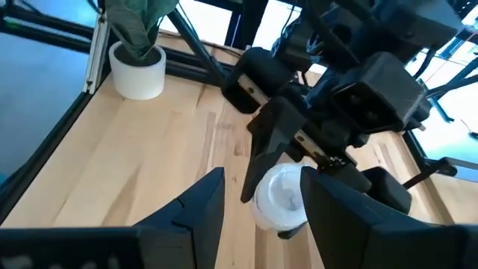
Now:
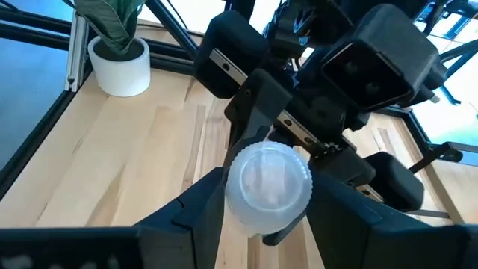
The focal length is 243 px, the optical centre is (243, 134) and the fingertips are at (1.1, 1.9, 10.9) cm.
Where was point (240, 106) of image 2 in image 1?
[263, 125]
